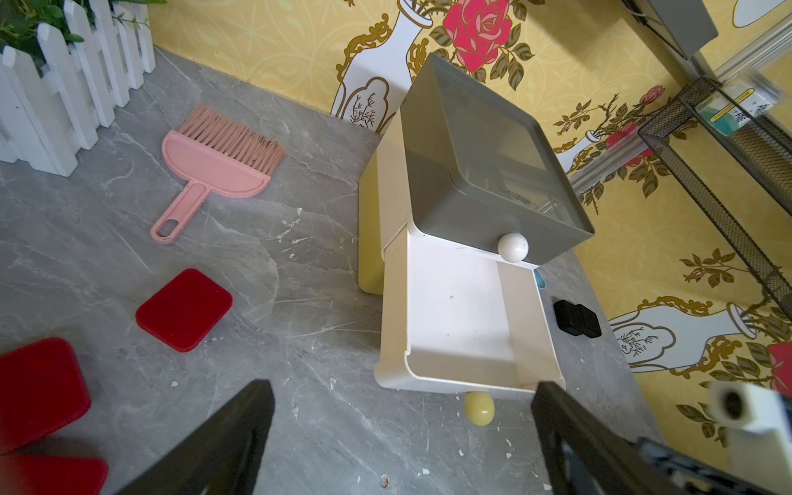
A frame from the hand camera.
Please estimate how far the pink brush lies ahead of the gripper tips along its pointing axis. In m, please. -> Roughly 0.303 meters ahead of the tips.
What distance lies between the yellowish knob and the tips of the gripper, in m? -> approx 0.200 meters
To point the jaws dead-on at the pink brush, how much should they move horizontally and vertically in the gripper's frame, in m? -> The offset is 0.236 meters left and 0.020 meters up.
